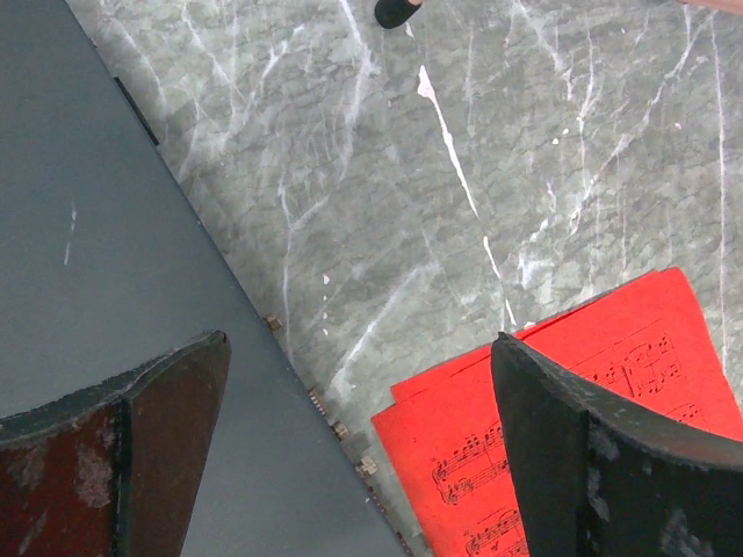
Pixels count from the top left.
The approach depth from the fingertips to the dark flat slab @ [4, 232] is about 0.078 meters.
To grasp the dark flat slab @ [4, 232], the jaws have to slide left.
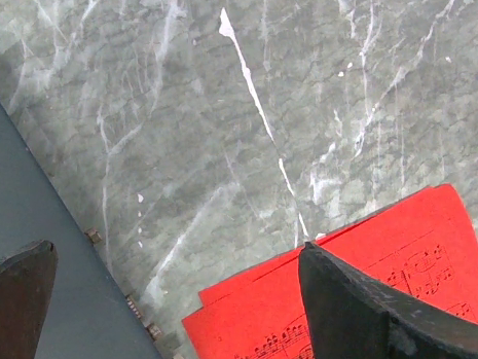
The approach depth from the fingertips to the pages @ [252, 349] is about 0.027 meters.
To grasp the pages @ [252, 349], the jaws have to slide right.
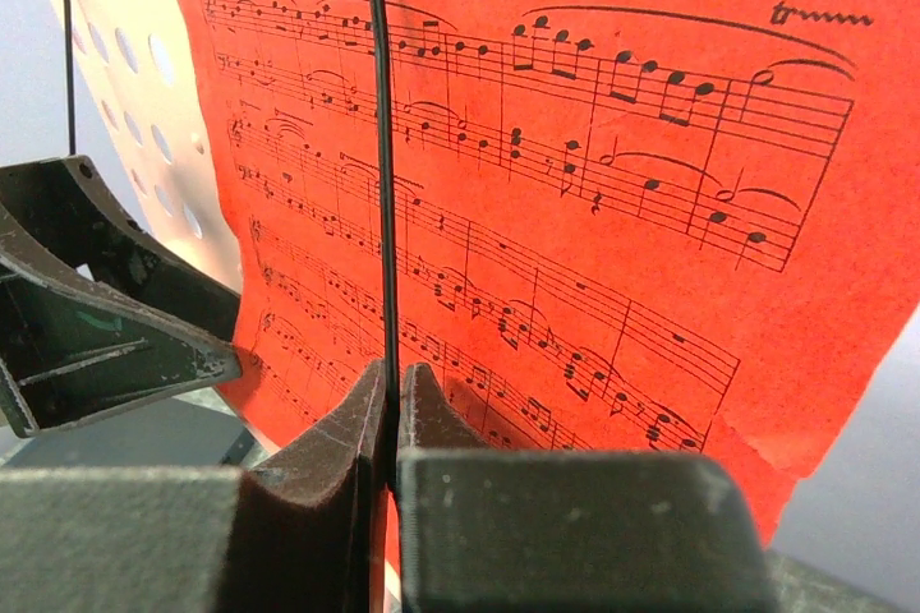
To grasp the red sheet-music page @ [587, 254], the jaws have to slide right.
